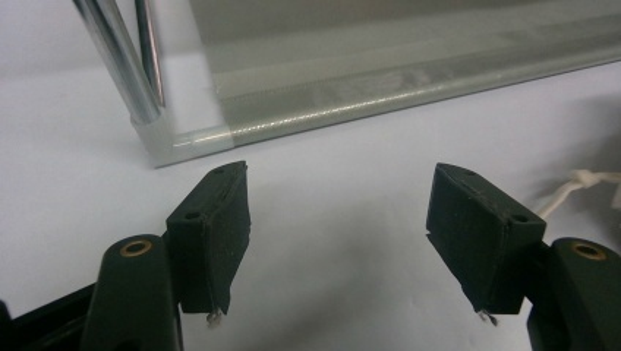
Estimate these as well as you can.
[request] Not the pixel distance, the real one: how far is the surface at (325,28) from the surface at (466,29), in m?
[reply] Around 0.096 m.
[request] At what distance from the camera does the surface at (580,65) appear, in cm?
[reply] Around 20.3 cm.
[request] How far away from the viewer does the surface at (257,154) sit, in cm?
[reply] Around 14.4 cm.
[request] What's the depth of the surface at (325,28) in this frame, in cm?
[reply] Around 19.9 cm.
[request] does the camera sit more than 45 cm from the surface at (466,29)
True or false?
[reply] False.
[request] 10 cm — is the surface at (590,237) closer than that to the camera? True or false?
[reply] False.
